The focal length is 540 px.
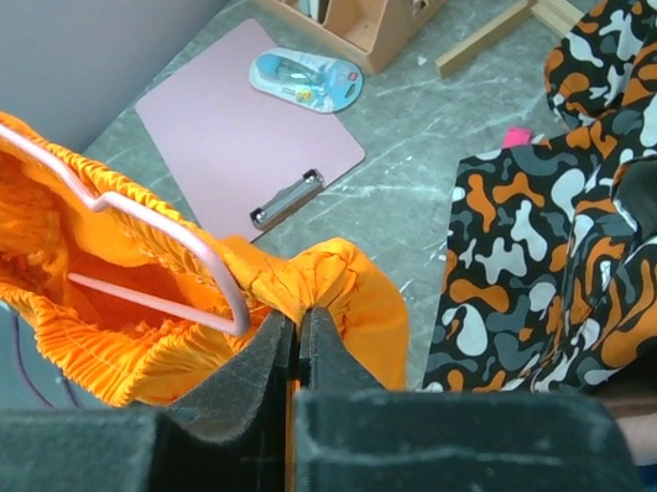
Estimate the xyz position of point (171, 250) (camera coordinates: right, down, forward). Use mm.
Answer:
(-55, 2, 188)

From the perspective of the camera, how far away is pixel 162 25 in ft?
2.60

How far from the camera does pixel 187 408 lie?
0.252 feet

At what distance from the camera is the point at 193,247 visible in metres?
0.17

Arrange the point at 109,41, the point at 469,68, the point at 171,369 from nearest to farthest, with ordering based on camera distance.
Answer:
the point at 171,369
the point at 469,68
the point at 109,41

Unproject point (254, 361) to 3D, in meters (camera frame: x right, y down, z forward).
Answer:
(-0.014, 0.021, 0.097)

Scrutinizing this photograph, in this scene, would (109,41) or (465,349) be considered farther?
(109,41)

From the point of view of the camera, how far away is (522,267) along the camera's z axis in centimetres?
53.4

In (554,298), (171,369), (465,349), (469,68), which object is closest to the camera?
(171,369)

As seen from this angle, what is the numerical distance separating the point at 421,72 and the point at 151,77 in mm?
424

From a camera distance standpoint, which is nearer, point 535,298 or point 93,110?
point 535,298

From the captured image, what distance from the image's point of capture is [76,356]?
21.6 cm

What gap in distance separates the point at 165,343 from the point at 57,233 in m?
0.09

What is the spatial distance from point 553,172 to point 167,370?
46.8 cm

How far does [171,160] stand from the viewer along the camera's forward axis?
73.1 cm

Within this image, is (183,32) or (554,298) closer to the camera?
(554,298)

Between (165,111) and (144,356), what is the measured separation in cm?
62.8

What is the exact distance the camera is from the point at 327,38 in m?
0.69

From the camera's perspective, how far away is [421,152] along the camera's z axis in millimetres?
624

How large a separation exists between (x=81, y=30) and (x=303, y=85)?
1.020 feet

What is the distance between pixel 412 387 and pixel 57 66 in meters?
0.62

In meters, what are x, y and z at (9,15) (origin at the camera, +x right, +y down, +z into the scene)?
(-0.390, -0.281, 0.649)

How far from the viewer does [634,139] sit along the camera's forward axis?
0.42 metres
